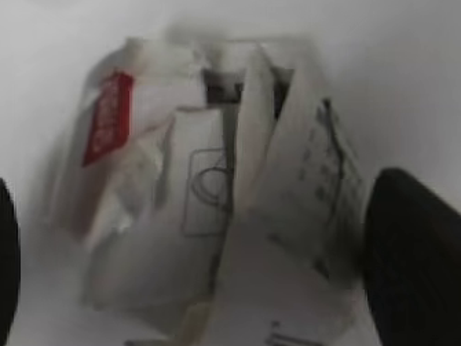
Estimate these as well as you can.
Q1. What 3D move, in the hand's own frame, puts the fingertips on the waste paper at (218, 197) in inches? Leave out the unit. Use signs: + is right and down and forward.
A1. [0.2, -0.5, -0.3]

